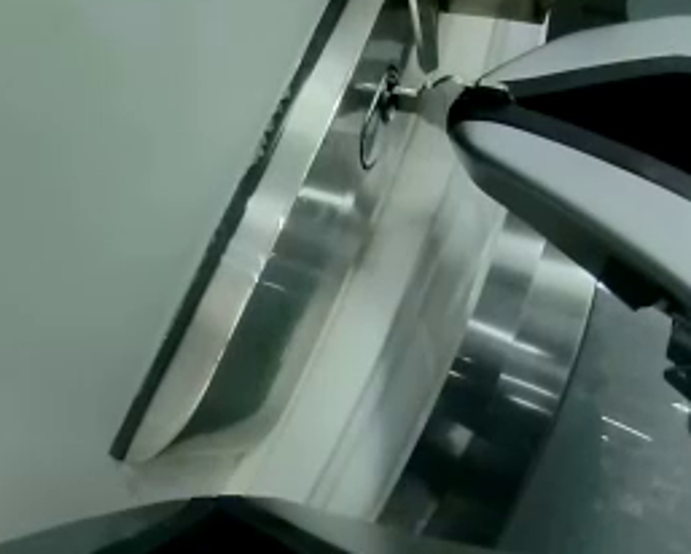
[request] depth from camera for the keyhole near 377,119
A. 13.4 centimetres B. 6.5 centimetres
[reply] A
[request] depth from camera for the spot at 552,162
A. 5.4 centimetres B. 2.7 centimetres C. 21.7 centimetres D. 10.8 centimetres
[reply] D
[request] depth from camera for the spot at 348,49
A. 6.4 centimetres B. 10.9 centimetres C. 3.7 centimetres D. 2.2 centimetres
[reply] B
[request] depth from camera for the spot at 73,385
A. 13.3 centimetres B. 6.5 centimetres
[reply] B
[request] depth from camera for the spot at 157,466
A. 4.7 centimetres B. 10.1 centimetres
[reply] B
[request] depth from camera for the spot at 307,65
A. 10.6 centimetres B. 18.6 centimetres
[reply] A
